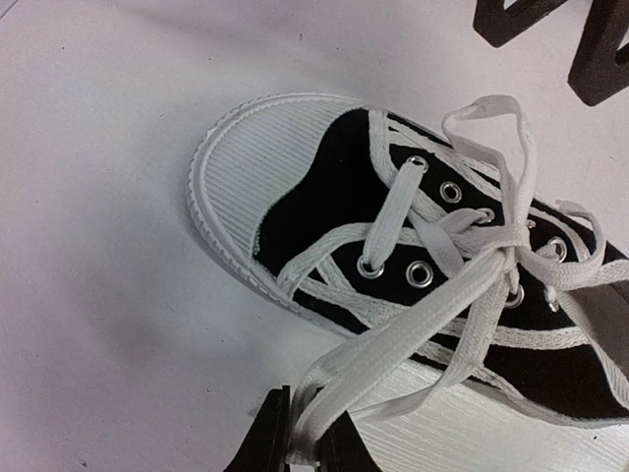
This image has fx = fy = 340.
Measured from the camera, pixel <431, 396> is 13.9 cm away.
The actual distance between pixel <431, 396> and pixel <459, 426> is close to 2.5 cm.
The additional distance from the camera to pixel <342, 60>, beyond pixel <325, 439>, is 11.3 cm.
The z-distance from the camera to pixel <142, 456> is 13.0 cm.
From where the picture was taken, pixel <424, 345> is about 9.8 cm away.
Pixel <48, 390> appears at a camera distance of 13.4 cm.
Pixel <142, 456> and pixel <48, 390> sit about 6.6 cm from each other.
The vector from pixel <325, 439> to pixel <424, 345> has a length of 4.6 cm.
